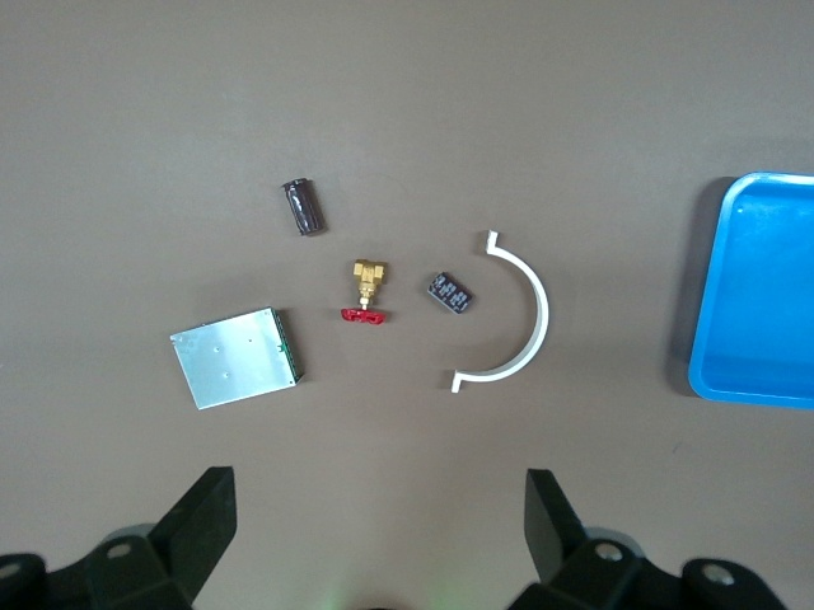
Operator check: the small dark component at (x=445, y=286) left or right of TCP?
From what I can see, right.
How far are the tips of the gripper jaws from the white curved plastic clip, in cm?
44.5cm from the fingertips.
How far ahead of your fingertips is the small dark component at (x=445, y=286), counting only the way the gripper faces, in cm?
41.5cm in the pointing direction.
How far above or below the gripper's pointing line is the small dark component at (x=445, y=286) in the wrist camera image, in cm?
5.4cm up relative to the gripper axis.
